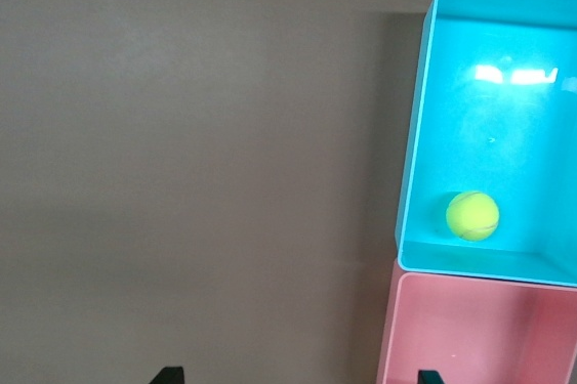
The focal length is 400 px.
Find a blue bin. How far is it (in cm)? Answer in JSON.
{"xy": [534, 78], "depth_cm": 51.2}
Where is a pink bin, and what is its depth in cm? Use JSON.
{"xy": [499, 339], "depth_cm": 60.7}
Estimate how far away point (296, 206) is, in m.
0.559
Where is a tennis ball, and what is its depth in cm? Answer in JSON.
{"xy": [472, 212], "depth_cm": 49.6}
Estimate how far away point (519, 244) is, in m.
0.569
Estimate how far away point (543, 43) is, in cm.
50.2
